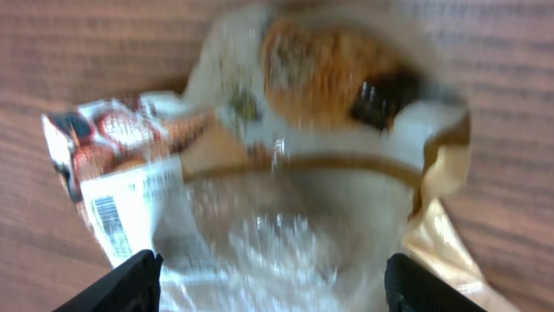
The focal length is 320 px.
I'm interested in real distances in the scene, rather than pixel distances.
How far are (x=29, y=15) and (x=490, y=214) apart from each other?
7.52 inches

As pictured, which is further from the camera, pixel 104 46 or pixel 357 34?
pixel 104 46

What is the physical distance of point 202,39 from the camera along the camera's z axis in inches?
4.53

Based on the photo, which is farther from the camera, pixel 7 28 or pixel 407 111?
pixel 7 28

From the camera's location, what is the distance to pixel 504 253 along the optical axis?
0.12 metres

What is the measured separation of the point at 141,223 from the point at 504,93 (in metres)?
0.13

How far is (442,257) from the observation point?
120 mm

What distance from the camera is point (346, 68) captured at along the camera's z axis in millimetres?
103

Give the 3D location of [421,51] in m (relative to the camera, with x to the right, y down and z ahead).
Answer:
(0.046, -0.034, 0.102)

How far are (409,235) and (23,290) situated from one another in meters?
0.21

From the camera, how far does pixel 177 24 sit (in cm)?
11.5

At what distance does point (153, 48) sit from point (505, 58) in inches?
4.72

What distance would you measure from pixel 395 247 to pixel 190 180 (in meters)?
0.08

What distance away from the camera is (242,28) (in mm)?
107

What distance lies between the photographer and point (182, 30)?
0.12 m

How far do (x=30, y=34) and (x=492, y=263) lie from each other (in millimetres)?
202

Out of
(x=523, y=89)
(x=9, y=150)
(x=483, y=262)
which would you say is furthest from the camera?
(x=9, y=150)

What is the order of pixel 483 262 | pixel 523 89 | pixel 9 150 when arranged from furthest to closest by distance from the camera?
pixel 9 150
pixel 483 262
pixel 523 89

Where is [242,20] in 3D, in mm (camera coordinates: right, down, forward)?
(-11, -46, 107)

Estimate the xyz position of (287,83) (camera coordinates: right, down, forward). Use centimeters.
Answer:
(0.3, -2.4, 10.5)

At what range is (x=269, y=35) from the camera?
0.342ft

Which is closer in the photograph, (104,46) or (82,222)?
(104,46)

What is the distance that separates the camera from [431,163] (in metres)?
0.11
